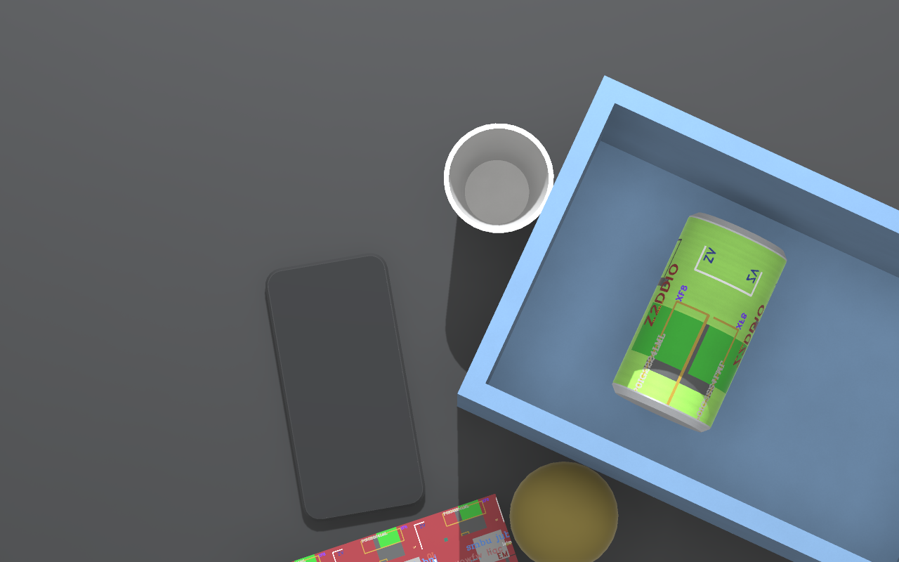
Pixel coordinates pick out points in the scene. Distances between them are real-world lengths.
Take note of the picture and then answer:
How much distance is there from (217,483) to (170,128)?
22.4cm

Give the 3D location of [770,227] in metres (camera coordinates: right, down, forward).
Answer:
(0.200, -0.033, 2.479)

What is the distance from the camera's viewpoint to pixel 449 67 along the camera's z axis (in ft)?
8.164

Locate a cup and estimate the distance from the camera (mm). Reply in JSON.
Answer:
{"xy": [498, 178], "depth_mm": 2480}

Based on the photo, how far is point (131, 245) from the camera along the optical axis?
97.69 inches

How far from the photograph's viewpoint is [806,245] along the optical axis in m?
2.478

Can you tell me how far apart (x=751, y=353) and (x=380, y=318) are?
0.232 m

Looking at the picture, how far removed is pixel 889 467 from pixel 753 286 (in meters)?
0.153

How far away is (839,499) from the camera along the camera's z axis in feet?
8.096

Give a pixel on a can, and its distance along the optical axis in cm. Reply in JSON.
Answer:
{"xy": [699, 322], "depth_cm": 240.9}

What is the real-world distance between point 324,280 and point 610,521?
0.771ft

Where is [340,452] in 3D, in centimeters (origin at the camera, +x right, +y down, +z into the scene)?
(-6.7, 10.6, 246.5)

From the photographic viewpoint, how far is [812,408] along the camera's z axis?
2471 mm

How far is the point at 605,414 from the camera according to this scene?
2.471 meters

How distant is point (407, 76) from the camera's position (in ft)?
8.163

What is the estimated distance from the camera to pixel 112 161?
2485 millimetres
